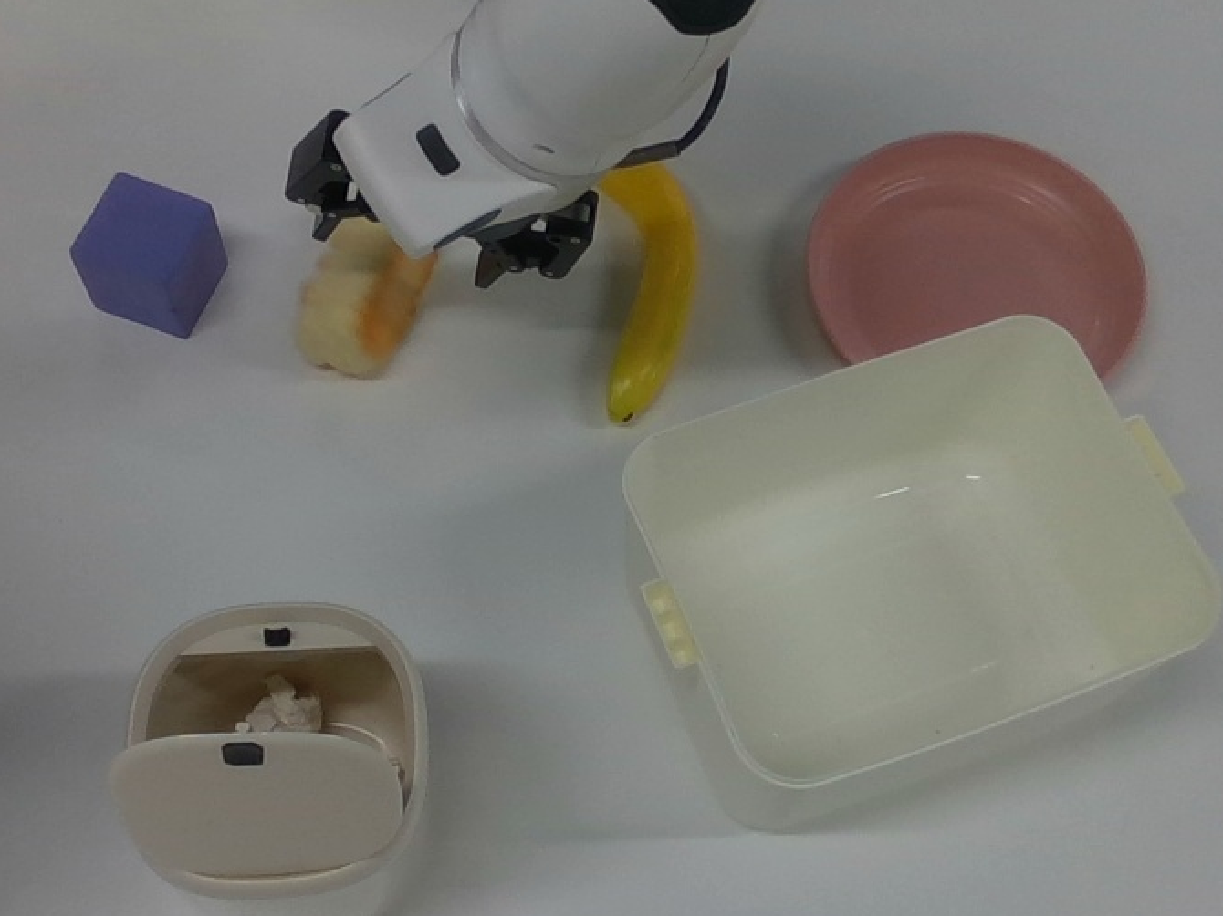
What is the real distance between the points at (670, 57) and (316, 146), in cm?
25.7
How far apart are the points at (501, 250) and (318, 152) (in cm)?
10.4
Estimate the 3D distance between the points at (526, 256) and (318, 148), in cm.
12.8
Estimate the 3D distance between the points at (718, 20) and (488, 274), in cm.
32.0
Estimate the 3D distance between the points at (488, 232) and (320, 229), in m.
0.129
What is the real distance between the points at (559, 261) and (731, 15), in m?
0.274
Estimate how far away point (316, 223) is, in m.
0.853
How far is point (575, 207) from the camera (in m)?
0.809
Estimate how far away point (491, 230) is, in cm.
75.8
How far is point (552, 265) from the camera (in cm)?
84.5
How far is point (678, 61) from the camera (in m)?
0.585
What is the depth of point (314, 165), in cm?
77.9
